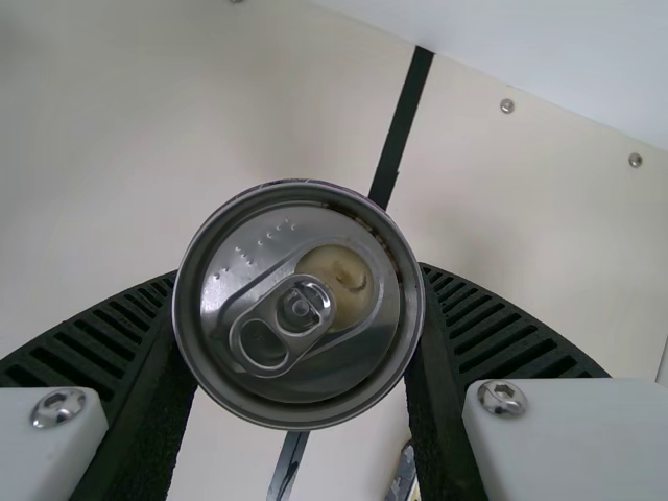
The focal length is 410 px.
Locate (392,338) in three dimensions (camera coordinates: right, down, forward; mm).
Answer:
(13, 20, 92)

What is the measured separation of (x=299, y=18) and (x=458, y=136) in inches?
6.84

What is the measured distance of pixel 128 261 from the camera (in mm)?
328

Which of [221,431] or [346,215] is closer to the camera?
[346,215]

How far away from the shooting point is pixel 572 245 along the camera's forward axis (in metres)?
0.380

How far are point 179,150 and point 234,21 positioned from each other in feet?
0.396

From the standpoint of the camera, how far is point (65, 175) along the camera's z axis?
324 millimetres

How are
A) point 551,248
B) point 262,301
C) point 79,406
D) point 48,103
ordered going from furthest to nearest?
1. point 551,248
2. point 48,103
3. point 262,301
4. point 79,406

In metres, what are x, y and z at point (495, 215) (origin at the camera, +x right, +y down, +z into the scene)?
(0.145, -0.031, 0.371)

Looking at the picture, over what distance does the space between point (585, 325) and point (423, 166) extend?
21.3 cm

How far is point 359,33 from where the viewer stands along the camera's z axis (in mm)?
359

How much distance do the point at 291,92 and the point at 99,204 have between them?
18.2 centimetres

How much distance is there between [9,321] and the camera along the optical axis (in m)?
0.314

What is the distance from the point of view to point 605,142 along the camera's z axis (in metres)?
0.388

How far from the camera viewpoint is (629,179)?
39.0 cm

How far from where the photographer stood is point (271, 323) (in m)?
0.087

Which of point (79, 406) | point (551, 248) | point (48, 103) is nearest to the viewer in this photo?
point (79, 406)

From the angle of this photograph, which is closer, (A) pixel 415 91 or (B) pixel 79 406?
(B) pixel 79 406

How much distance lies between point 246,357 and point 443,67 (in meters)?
0.358

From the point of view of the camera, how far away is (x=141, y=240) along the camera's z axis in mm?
329

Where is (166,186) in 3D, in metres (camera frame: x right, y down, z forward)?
(-0.137, -0.052, 0.333)

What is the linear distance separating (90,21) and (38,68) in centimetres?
5.6

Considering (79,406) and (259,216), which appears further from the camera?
(259,216)
